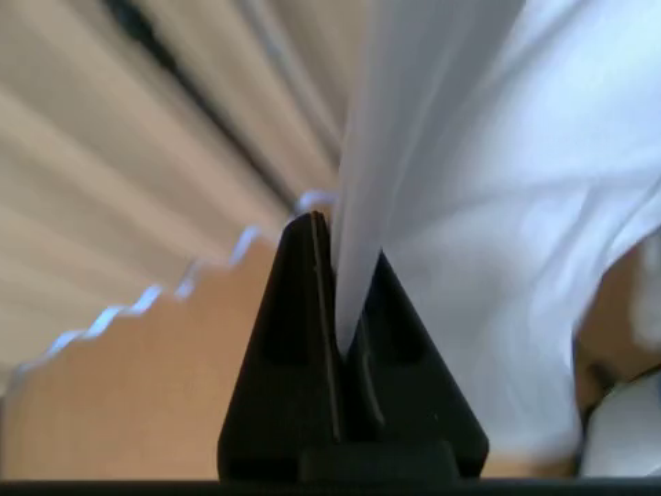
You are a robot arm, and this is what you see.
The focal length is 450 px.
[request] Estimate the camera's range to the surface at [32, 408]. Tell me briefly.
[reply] Somewhere near 137.9 cm.
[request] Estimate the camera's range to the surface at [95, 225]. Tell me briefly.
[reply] Somewhere near 98.7 cm.
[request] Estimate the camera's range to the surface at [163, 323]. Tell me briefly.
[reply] Somewhere near 130.9 cm.
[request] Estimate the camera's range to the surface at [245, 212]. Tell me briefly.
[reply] Somewhere near 108.3 cm.
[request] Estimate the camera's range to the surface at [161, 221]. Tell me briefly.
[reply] Somewhere near 103.5 cm.
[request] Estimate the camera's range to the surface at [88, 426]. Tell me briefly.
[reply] Somewhere near 128.3 cm.
